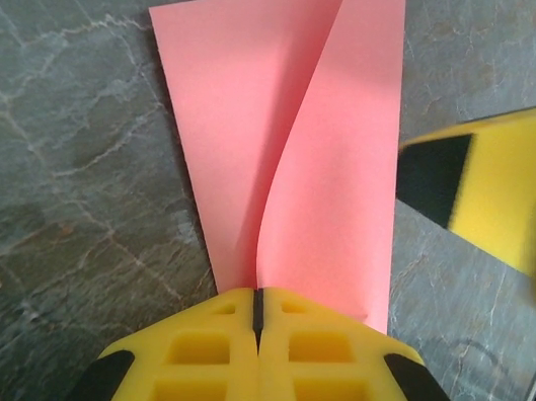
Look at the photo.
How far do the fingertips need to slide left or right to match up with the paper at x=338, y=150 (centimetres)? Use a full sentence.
The sideways correction needed to align the end effector with the paper at x=338, y=150 is 2.1 centimetres right.
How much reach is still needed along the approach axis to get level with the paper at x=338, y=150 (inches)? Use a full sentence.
Along where the gripper points, the separation between its tips and the paper at x=338, y=150 is 1.0 inches.
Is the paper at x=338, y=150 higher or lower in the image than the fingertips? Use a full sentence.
The paper at x=338, y=150 is higher in the image.
